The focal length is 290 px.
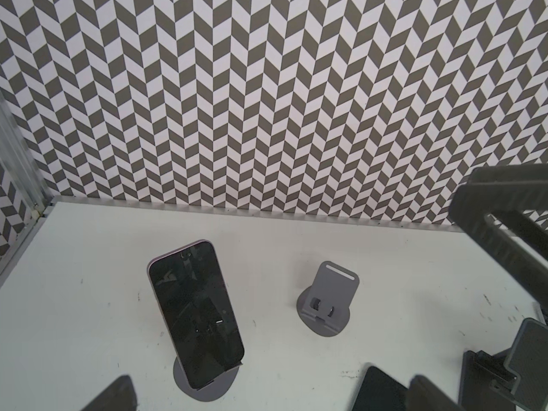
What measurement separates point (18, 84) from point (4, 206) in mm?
200

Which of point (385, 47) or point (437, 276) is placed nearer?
point (385, 47)

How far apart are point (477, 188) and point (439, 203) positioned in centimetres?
58.4

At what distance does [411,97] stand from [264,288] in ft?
1.249

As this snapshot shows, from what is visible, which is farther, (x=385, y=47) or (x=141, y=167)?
(x=141, y=167)

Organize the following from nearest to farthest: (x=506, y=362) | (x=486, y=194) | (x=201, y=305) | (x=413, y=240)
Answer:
(x=486, y=194) → (x=201, y=305) → (x=506, y=362) → (x=413, y=240)

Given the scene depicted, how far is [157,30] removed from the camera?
0.408 metres

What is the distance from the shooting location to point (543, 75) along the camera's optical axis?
485 millimetres

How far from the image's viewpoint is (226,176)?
0.570 meters

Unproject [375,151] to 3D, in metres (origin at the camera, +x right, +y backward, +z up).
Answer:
(0.188, -0.556, 0.093)

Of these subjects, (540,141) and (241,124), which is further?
(540,141)

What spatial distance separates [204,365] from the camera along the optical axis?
321 millimetres

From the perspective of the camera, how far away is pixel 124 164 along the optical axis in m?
0.541

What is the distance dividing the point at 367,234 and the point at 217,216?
1.008ft

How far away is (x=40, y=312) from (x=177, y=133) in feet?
1.090

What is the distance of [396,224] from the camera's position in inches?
26.17

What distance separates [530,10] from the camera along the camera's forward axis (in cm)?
42.4

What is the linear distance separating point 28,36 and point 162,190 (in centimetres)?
29.6

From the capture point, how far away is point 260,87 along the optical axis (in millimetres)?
468

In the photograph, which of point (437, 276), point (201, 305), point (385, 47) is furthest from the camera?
point (437, 276)

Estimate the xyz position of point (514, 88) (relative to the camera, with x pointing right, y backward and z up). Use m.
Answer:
(0.384, -0.497, 0.177)

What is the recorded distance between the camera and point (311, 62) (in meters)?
0.449

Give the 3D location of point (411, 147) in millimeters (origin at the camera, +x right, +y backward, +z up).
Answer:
(251, -555, 99)
